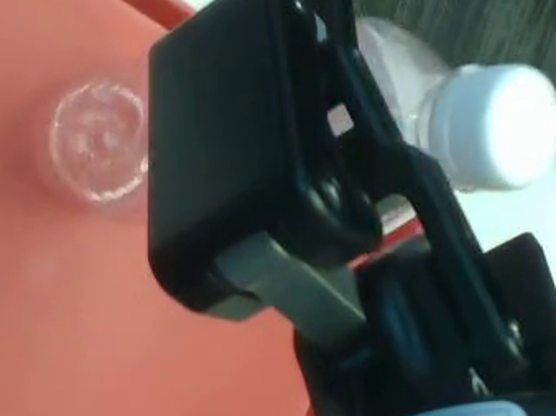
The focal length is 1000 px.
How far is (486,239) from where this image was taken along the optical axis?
575mm

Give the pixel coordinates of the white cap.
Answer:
(502, 122)

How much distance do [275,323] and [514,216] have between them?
176mm

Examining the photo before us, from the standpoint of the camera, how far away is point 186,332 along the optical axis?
0.468 metres

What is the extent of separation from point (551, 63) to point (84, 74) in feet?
4.531

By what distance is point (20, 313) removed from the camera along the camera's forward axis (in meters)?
0.424

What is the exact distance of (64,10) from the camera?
433 mm

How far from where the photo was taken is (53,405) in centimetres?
43.2

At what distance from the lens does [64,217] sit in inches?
17.11

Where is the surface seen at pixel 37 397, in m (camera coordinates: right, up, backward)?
(-0.104, -0.081, -0.428)

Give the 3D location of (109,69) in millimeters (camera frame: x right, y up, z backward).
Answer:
(-74, 60, -445)

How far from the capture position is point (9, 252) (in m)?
0.421

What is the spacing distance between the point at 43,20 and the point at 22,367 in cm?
14.7

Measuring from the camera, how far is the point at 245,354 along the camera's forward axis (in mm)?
486
